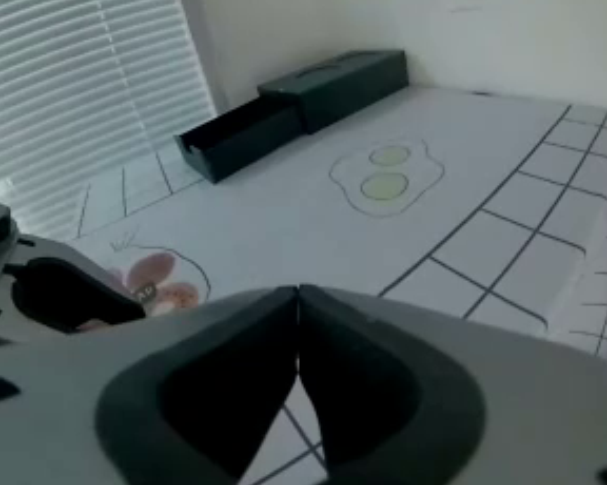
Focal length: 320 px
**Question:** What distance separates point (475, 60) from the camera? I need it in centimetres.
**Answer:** 38.2cm

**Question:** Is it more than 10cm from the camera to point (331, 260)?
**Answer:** yes

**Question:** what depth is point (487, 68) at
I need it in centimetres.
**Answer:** 37.6cm

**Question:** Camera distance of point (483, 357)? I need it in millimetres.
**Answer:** 68mm

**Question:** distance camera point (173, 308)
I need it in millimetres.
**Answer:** 255mm

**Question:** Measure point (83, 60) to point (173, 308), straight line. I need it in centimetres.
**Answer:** 50.7cm

